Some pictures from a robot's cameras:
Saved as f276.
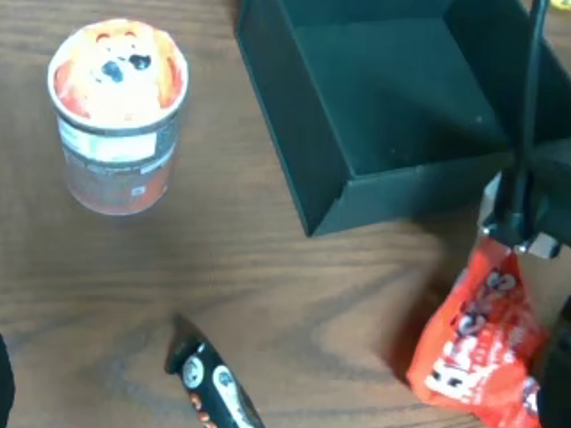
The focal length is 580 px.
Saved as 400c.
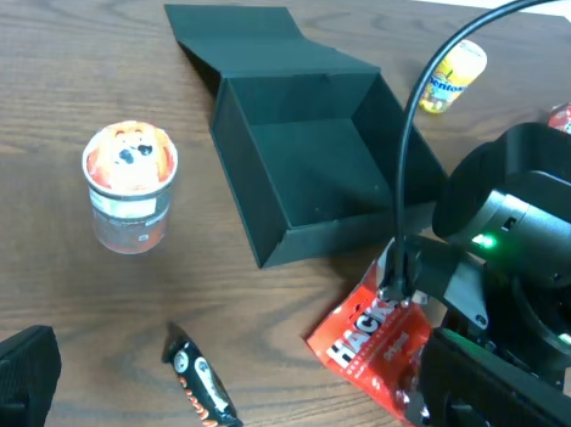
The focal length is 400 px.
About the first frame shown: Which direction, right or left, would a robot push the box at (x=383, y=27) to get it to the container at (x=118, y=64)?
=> left
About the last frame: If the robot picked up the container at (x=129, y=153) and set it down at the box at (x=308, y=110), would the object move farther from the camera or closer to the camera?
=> farther
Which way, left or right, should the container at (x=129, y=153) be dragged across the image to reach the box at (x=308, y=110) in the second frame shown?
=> right
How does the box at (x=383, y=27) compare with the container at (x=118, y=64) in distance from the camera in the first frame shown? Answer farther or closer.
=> farther
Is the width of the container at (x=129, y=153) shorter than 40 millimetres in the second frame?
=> no
